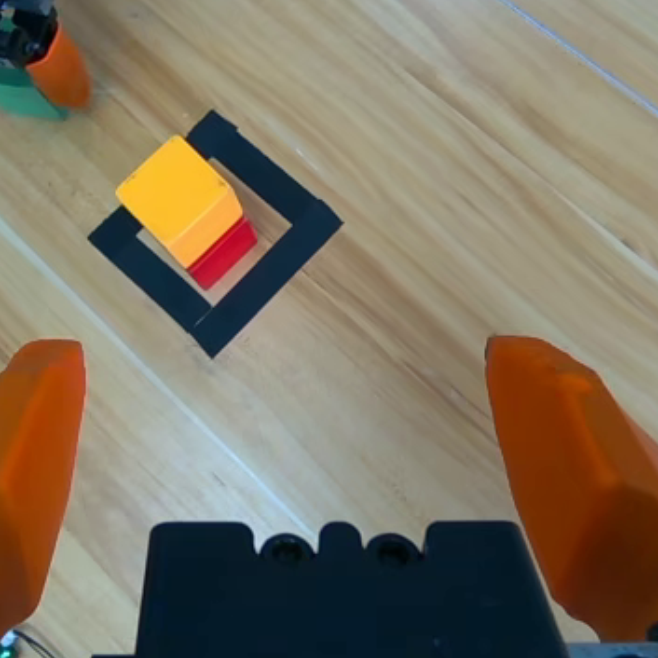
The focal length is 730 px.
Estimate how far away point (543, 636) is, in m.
0.07
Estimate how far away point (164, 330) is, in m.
0.40
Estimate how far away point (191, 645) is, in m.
0.07
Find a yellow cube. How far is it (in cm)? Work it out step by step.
Position in the image: (176, 194)
Edges: (145, 163), (219, 239)
Apparent span = √((219 - 145)² + (239 - 163)²) = 106 px
Actual span ≈ 4.8 cm
Depth = focal length · actual span / apparent span = 730 · 4.8 / 106 = 33.1 cm
